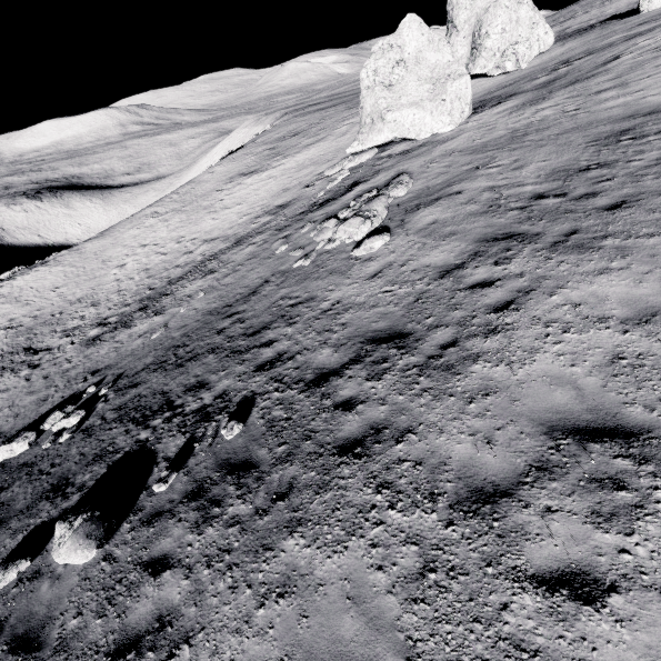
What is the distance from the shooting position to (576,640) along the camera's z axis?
340 cm

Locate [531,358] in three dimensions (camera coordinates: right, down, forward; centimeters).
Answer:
(338, 46, 604)

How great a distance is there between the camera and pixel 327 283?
1161 cm

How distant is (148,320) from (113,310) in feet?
25.2

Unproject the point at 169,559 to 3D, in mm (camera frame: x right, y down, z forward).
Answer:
(-2673, 3781, 5919)

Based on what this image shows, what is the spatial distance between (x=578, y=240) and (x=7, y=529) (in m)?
15.3

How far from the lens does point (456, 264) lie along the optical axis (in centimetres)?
912

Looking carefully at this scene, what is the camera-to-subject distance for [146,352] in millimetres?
15402

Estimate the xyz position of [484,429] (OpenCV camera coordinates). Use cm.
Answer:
(231, 147, 539)

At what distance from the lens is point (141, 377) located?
13243 mm

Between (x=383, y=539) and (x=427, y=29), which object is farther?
(x=427, y=29)

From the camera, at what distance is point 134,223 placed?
40.1 m

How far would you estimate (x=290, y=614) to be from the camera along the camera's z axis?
177 inches

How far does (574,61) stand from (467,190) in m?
16.2

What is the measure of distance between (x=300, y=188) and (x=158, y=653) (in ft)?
84.0

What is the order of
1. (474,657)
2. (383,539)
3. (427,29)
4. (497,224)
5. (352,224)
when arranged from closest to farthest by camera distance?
1. (474,657)
2. (383,539)
3. (497,224)
4. (352,224)
5. (427,29)

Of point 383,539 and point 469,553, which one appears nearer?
point 469,553

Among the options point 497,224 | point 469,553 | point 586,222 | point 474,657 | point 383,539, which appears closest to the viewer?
point 474,657

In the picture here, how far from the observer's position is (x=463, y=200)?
11824 mm

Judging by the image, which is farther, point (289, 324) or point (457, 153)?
point (457, 153)

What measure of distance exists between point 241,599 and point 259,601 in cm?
29

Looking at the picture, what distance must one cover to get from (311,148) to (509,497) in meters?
35.9

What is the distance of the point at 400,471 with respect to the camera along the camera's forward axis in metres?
5.40
